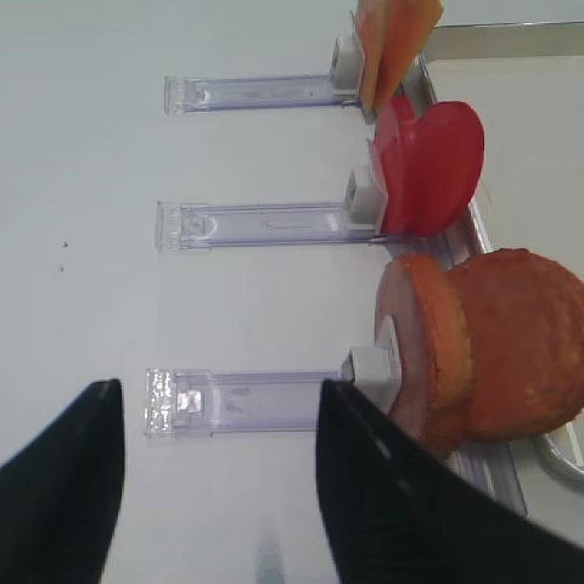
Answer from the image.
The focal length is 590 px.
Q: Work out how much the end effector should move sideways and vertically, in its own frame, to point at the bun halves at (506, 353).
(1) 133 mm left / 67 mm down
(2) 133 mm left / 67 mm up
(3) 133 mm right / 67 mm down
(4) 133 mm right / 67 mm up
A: 3
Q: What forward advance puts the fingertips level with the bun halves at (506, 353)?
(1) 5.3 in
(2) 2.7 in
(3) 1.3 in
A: 1
